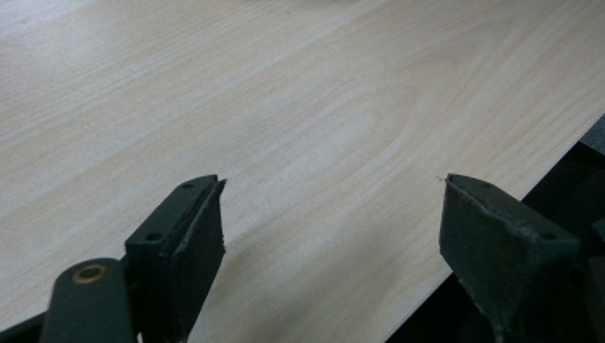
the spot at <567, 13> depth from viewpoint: 19.0 centimeters
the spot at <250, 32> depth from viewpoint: 16.4 centimeters
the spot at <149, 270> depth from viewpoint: 6.5 centimeters
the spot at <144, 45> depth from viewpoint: 15.5 centimeters
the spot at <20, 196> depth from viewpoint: 12.0 centimeters
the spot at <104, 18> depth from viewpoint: 16.1 centimeters
